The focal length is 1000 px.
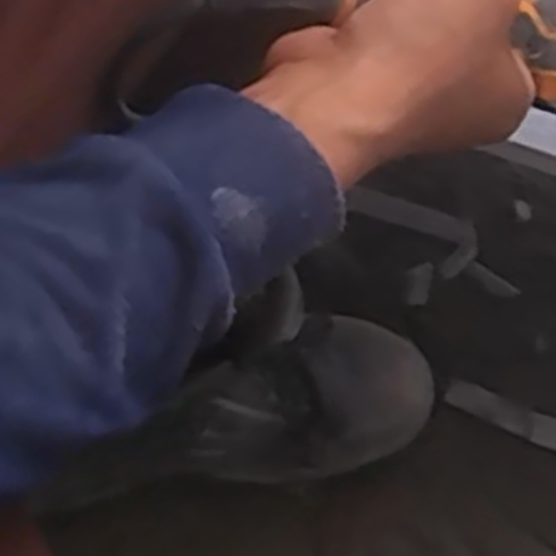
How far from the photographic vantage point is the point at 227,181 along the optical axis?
30.7 cm

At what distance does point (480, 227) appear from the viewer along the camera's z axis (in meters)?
0.763

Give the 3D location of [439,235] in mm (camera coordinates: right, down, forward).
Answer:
(122, -32, 750)

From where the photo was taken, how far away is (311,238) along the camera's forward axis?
1.064 ft

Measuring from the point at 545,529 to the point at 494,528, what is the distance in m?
0.033

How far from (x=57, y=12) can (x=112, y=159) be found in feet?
0.295

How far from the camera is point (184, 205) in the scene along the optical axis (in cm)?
29.5

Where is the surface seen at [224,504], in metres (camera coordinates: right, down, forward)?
(-0.036, 0.152, 0.695)

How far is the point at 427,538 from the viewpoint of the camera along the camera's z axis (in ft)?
2.170

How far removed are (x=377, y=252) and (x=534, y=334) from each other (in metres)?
0.128

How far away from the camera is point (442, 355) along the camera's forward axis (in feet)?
2.343

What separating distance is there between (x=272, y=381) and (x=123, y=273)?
12.89 inches

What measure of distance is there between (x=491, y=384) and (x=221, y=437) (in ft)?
0.703

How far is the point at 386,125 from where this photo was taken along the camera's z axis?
336 mm

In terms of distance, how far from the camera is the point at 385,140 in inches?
13.47

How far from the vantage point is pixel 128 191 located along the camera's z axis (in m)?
0.293

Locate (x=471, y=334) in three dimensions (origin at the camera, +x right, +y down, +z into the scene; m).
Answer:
(0.140, 0.041, 0.720)

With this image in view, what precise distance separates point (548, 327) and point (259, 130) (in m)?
0.452
